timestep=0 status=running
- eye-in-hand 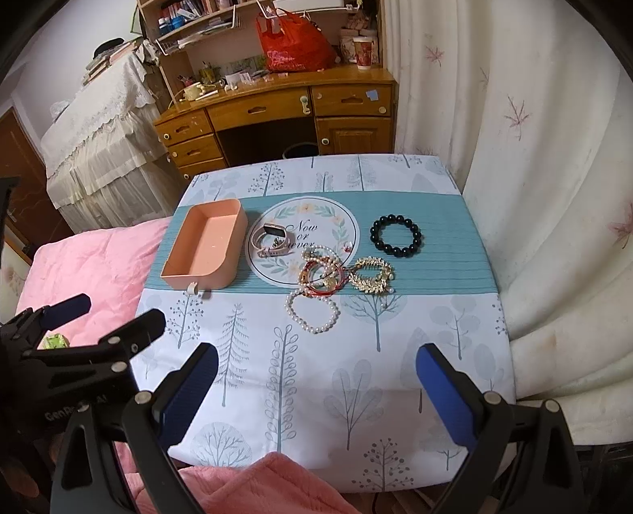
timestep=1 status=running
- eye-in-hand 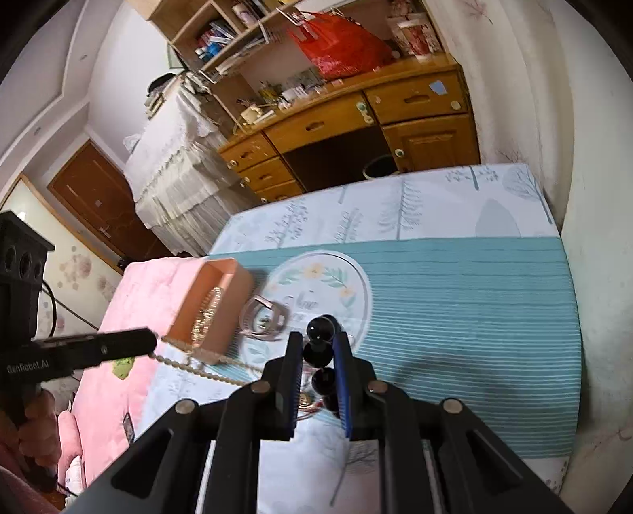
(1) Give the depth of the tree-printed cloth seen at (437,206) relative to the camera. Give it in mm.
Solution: 301
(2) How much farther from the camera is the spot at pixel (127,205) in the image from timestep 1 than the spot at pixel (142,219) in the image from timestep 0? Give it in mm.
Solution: 1212
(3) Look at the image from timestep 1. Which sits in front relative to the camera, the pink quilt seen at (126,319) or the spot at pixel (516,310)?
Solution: spot at pixel (516,310)
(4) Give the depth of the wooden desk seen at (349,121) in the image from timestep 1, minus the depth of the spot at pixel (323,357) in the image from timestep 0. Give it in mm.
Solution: 517
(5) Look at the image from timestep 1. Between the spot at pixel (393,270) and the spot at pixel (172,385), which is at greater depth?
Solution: spot at pixel (172,385)
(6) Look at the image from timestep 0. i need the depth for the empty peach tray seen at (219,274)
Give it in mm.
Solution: 370
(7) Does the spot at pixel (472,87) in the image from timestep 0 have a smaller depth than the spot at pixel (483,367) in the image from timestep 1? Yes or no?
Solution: No
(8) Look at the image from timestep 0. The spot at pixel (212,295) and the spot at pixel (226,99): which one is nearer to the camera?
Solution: spot at pixel (212,295)
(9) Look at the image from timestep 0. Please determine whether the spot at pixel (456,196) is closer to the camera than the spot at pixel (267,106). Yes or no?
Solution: Yes
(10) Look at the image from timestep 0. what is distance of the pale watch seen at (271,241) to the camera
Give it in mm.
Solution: 438
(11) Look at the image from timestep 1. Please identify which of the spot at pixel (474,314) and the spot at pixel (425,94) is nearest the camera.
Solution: spot at pixel (474,314)
